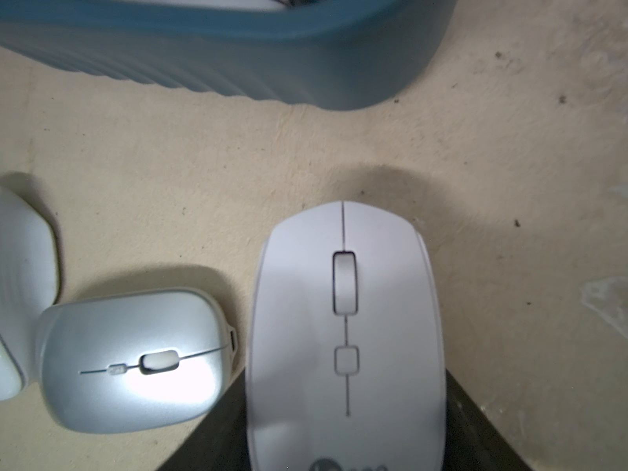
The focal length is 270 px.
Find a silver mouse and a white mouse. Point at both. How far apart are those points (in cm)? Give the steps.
Silver mouse: at (134, 358), depth ≈ 11.6 cm
White mouse: at (346, 310), depth ≈ 7.0 cm
Gap in the image plane ≈ 9.9 cm
Depth gap = 11.6 − 7.0 = 4.6 cm
Straight-line distance = √(gap in the image plane² + depth gap²) = √(9.9² + 4.6²) = 10.9 cm
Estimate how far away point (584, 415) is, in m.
0.10
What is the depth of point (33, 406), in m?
0.15
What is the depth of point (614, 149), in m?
0.10
